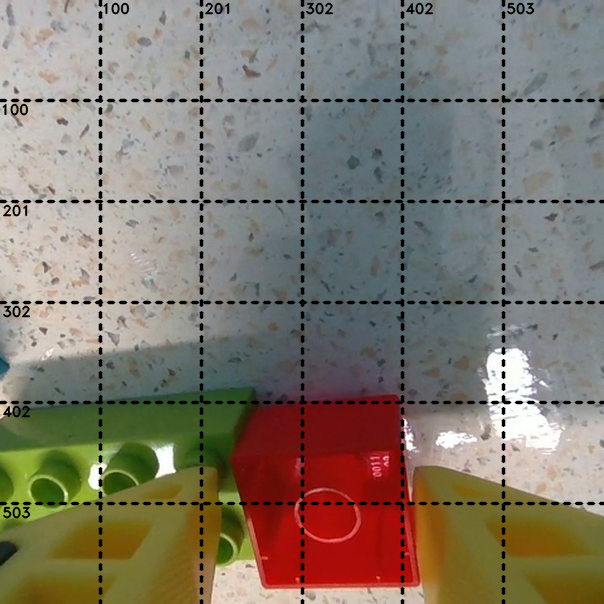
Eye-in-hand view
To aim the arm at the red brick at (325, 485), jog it 0.002 meters to the right and 0.001 meters up.
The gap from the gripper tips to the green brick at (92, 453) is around 0.047 meters.
